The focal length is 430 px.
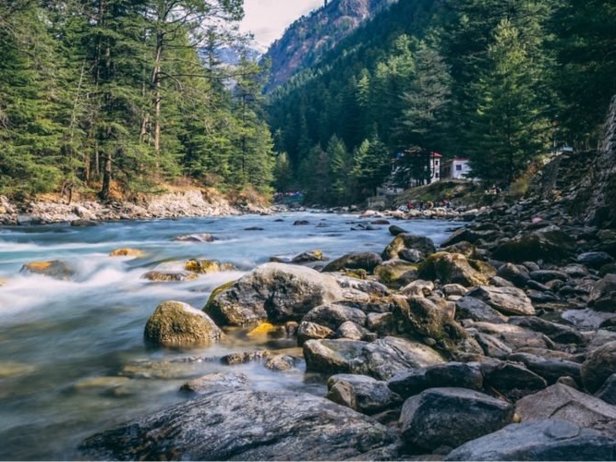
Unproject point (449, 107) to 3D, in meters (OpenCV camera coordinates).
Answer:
(15.48, -13.51, 47.65)

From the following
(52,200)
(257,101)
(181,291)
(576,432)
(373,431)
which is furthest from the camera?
(257,101)

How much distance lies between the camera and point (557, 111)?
21.3m

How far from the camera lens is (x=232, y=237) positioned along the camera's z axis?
1957 cm

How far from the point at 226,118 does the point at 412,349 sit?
35.7 m

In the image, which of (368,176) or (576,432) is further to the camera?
(368,176)

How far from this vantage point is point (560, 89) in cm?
1871

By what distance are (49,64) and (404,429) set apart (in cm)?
2928

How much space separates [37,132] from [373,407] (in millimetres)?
28825

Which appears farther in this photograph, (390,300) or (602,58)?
(602,58)

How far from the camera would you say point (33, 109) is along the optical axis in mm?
25042

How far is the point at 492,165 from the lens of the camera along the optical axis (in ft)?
110

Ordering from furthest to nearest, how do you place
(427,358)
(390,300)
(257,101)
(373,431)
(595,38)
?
(257,101) > (595,38) > (390,300) > (427,358) > (373,431)

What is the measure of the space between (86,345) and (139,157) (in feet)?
85.7

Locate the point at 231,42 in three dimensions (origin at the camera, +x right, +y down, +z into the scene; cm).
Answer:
(-605, -1483, 3426)

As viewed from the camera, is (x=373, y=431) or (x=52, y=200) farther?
(x=52, y=200)

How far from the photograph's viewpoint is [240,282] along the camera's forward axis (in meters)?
7.13

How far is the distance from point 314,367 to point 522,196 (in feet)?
88.2

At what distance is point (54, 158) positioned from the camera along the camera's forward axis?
25966 millimetres

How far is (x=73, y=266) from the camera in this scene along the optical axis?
10848 millimetres

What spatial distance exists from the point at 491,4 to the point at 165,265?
1999 inches

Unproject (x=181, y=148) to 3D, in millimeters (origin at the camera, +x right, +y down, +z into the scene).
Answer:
(-11829, -7723, 40555)

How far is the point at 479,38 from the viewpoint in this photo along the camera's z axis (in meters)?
48.2
